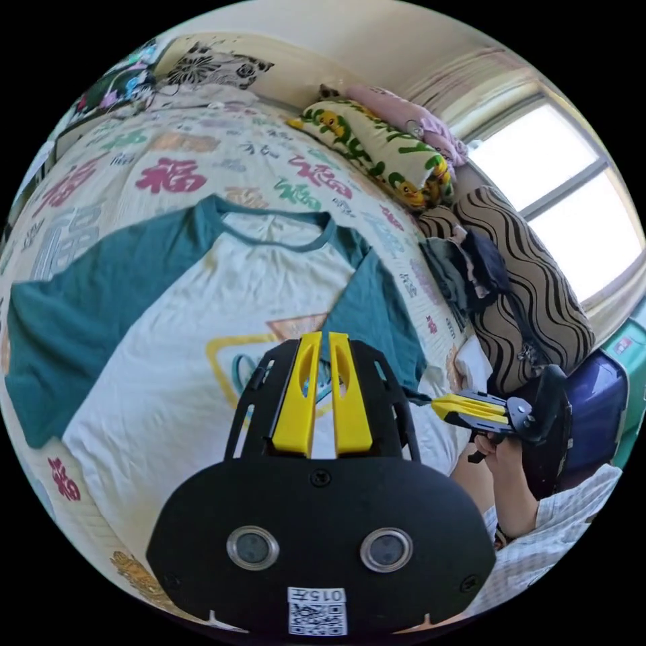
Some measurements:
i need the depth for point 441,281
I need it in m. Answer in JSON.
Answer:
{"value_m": 0.735}
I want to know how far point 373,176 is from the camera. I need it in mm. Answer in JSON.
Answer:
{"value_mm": 933}
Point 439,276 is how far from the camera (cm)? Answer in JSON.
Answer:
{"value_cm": 74.0}
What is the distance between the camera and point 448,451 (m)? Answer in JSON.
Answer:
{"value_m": 0.368}
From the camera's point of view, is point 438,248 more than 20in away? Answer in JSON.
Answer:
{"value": true}
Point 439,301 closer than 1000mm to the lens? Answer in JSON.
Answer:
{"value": true}
